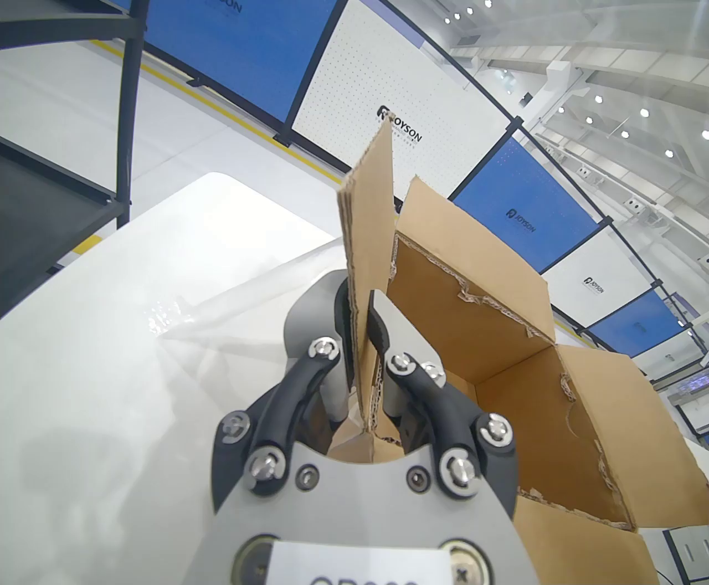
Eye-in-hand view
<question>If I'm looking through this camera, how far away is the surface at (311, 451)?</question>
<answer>Approximately 2.5 in</answer>
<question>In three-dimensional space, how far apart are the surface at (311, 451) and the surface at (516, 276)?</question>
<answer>Approximately 16.9 in</answer>
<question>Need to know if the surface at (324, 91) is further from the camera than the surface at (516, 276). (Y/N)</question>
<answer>Y</answer>
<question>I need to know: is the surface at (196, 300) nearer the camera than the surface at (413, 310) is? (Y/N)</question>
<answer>Y</answer>
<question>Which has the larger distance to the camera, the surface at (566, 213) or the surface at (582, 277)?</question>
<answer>The surface at (582, 277)</answer>
